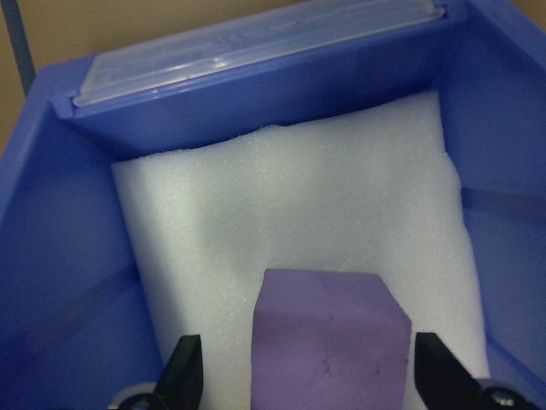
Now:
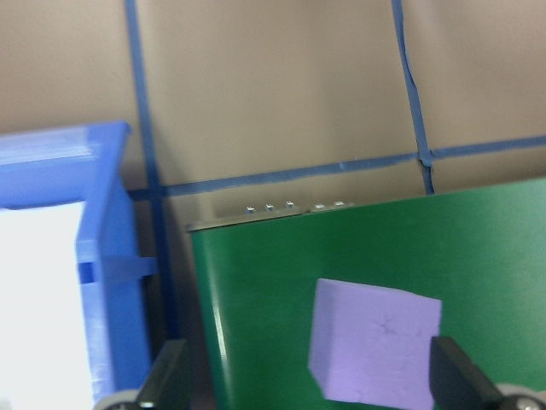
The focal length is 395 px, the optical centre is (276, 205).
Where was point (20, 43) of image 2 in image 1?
out of view
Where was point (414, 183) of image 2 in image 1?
out of view
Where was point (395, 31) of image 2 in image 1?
out of view
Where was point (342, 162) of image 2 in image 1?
out of view
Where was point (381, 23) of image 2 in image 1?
out of view
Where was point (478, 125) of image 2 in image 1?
out of view
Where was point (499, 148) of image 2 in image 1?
out of view
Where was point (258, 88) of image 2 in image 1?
out of view
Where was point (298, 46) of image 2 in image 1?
out of view
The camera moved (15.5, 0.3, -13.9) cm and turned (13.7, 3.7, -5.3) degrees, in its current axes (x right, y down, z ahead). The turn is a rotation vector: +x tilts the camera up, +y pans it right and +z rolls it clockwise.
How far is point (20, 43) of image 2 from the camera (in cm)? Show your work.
In image 1: out of view, so can't triangulate
Depth by eye ≈ 36.6 cm
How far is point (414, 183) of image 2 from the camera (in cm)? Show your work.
In image 1: out of view, so can't triangulate
Depth by eye ≈ 36.3 cm
